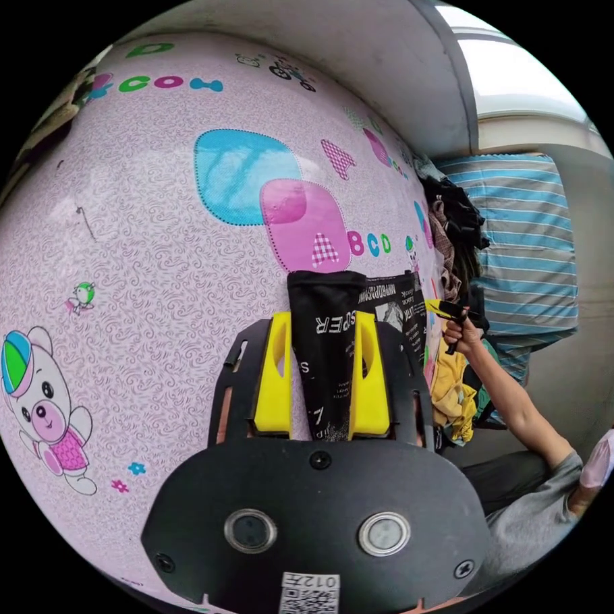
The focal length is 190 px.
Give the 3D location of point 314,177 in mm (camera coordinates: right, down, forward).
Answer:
(10, -205, 263)

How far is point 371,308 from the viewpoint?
30.6 cm

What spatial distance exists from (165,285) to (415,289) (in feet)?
1.720

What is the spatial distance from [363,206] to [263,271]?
10.96 inches

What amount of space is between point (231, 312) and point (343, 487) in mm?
168

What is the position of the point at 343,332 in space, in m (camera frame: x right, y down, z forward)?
(0.044, 0.031, 0.227)

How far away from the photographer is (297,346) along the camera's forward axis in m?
0.205

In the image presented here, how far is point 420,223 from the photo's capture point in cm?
65.2

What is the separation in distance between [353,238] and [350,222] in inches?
1.20

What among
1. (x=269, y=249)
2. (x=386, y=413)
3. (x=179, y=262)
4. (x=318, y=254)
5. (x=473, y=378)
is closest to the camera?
(x=386, y=413)

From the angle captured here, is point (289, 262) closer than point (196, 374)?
No

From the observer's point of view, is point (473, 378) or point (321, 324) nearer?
point (321, 324)

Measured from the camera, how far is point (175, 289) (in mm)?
144

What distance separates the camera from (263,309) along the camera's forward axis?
0.653 feet

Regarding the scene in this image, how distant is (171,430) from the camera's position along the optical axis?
0.124 metres

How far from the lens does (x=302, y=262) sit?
0.238 meters

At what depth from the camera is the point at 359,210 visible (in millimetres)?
339

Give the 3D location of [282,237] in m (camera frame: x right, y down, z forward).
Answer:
(-0.030, -0.083, 0.220)

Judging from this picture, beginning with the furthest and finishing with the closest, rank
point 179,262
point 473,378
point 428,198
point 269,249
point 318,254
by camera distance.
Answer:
1. point 428,198
2. point 473,378
3. point 318,254
4. point 269,249
5. point 179,262

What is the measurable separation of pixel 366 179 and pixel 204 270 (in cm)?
41.2

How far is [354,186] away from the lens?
0.338 m

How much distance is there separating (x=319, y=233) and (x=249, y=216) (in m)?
0.106

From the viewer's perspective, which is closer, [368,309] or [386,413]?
[386,413]
